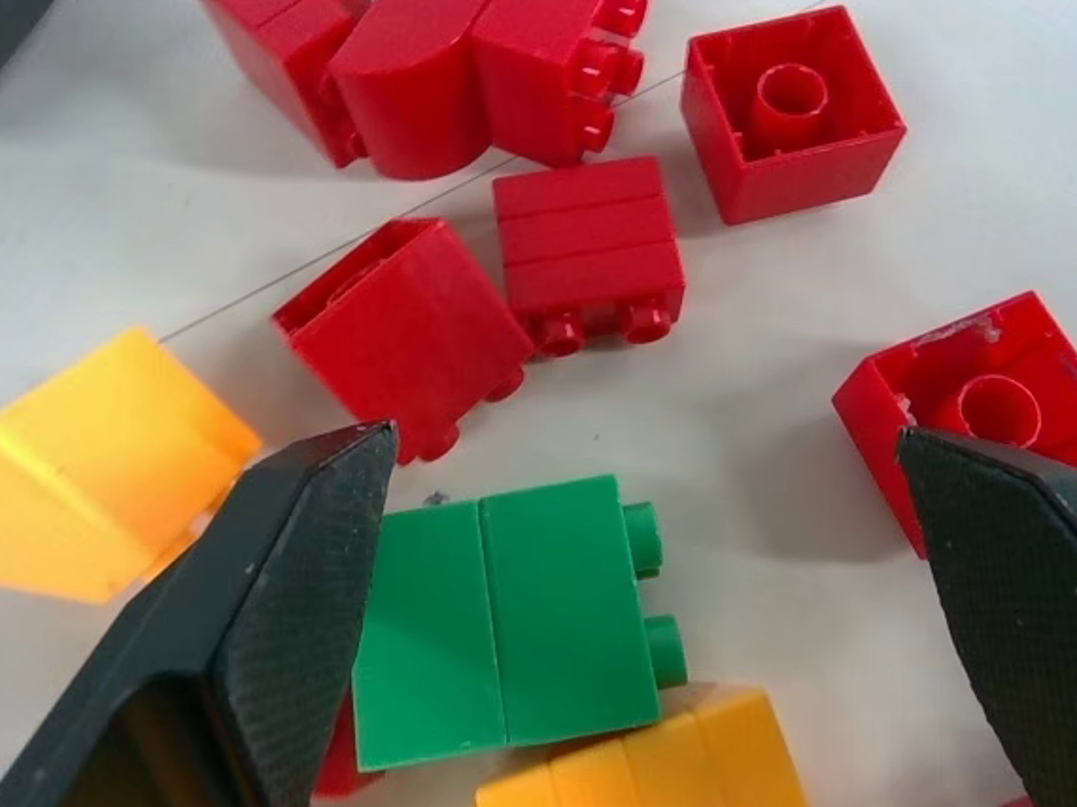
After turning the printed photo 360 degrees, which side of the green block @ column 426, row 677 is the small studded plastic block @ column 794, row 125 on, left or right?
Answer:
Right
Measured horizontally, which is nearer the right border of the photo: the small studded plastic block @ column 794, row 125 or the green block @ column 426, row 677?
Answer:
The small studded plastic block
